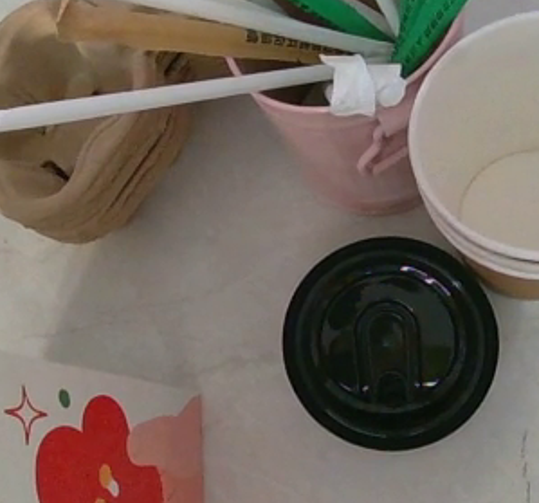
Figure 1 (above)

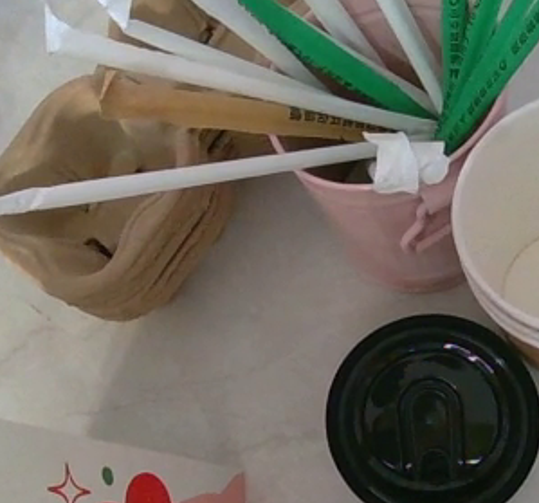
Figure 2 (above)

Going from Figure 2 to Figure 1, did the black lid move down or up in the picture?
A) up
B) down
A
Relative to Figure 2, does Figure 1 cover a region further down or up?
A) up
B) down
B
